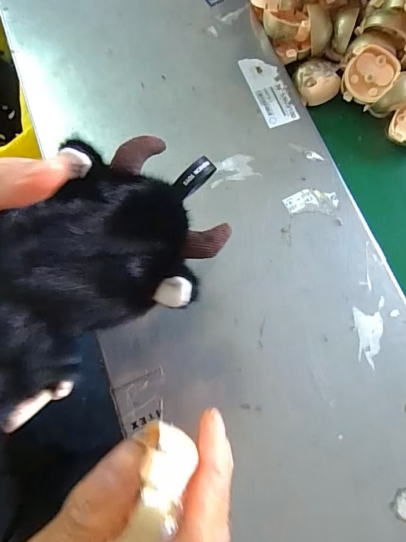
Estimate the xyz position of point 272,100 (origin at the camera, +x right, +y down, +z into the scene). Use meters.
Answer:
(0.066, -0.162, 0.340)

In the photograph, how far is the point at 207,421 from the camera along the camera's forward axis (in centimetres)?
16.8

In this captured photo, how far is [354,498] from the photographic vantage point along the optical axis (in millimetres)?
267

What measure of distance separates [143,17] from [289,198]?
0.791 ft

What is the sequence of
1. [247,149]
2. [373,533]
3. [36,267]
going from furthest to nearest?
[247,149], [373,533], [36,267]

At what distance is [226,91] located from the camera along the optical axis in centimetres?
34.4

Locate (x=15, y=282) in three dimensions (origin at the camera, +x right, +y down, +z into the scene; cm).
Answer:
(-8.1, 0.4, 17.3)

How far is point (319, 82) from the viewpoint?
0.350 meters

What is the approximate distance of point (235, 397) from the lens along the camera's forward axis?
285 millimetres

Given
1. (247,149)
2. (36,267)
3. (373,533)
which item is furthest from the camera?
(247,149)

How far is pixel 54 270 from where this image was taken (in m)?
0.172

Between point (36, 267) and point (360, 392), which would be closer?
point (36, 267)

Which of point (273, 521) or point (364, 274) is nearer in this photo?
point (273, 521)

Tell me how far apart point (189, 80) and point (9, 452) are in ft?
1.178

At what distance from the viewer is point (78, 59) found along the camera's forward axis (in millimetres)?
364

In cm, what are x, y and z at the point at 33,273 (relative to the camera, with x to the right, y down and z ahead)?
(-7.3, 0.0, 17.1)

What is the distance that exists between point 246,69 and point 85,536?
36.5 centimetres

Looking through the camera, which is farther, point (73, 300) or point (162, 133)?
point (162, 133)

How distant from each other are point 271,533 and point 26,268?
0.240 meters

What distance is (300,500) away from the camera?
0.269 m

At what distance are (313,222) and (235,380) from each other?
0.144 m

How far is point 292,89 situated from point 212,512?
0.340 m

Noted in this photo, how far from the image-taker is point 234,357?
29.1cm
